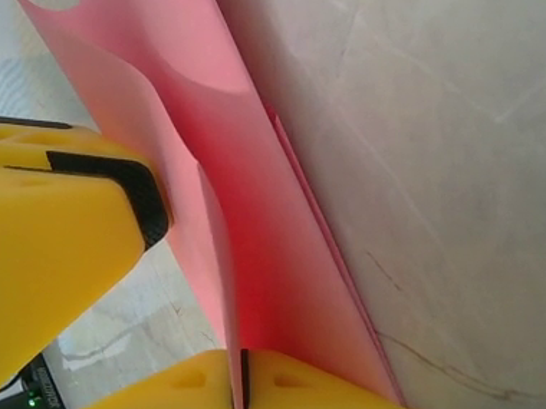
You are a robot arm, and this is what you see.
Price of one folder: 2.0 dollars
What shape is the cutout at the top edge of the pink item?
a rounded curve

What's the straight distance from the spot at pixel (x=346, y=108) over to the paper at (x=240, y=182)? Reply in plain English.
As the crow flies, the spot at pixel (x=346, y=108) to the paper at (x=240, y=182) is 27 mm.

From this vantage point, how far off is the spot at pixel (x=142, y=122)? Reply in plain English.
The camera sees the spot at pixel (x=142, y=122) at a depth of 107 mm.

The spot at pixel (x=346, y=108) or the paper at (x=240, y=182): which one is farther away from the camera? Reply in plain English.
Between the spot at pixel (x=346, y=108) and the paper at (x=240, y=182), the one lying at greater depth is the paper at (x=240, y=182).

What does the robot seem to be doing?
It seems to be gripping one side of a pink paper-like holder and opening it.

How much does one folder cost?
2.0 dollars

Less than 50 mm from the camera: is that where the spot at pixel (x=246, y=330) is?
no

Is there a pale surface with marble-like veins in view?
Yes, a pale surface with marble-like veins is in view.

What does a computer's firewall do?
It monitors network traffic and blocks connections that its rules don't allow.

